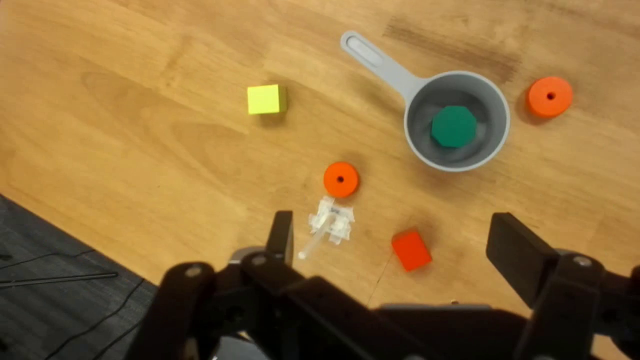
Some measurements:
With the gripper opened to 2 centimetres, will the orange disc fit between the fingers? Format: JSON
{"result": false}
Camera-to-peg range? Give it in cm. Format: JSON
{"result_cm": 34.3}
